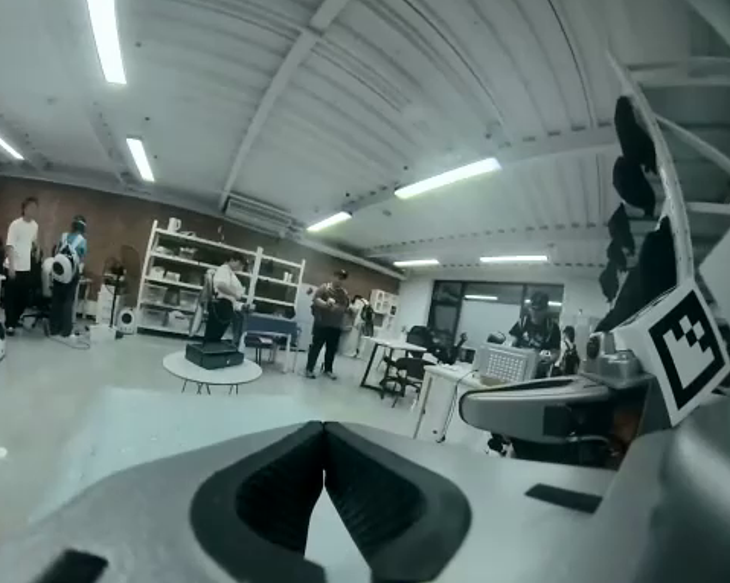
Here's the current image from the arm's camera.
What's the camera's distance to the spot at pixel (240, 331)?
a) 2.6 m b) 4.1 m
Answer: a
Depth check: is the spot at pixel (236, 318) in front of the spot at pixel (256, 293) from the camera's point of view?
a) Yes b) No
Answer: a
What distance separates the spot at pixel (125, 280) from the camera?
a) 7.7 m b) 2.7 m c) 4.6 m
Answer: b
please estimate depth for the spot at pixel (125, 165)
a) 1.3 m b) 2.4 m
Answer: b
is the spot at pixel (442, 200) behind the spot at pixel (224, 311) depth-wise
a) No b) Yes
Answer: b
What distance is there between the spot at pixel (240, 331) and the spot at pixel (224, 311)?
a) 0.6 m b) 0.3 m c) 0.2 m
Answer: b
